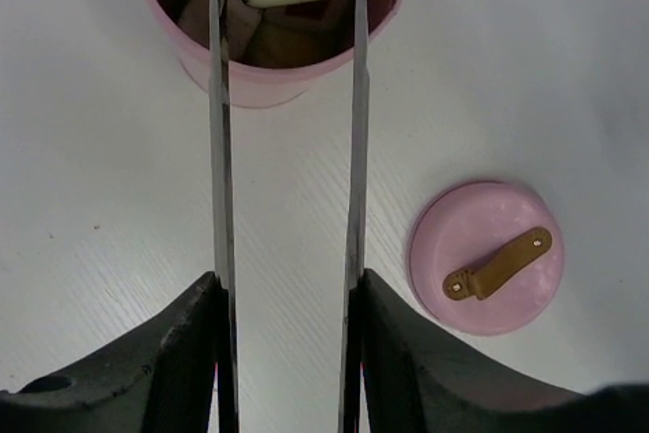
Input: How far from the tips of my gripper is the tan-brown handle?
a. 150 mm b. 87 mm c. 256 mm d. 439 mm
Output: c
